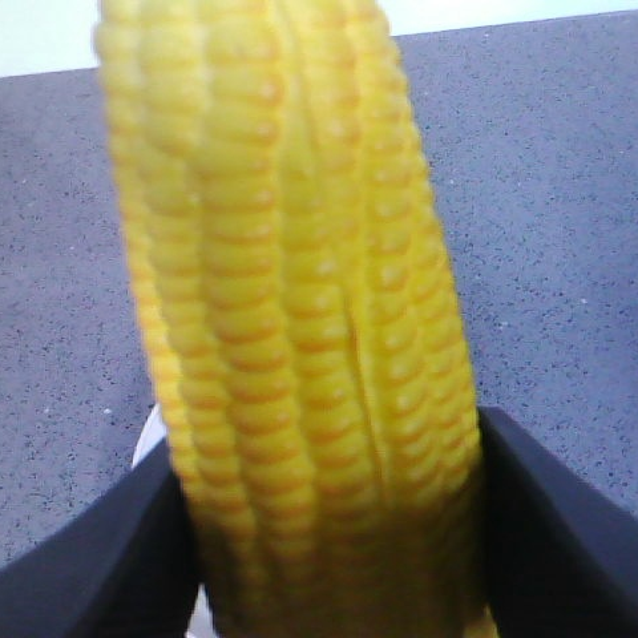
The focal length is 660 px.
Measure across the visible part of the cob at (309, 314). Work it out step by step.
Physical size ≈ 4.4 cm
Endpoints: (145, 348), (453, 286)
Size in the image = √((453 − 145)² + (348 − 286)²) = 314 px
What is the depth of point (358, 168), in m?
0.084
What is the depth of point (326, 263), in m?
0.084
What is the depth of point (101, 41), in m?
0.082
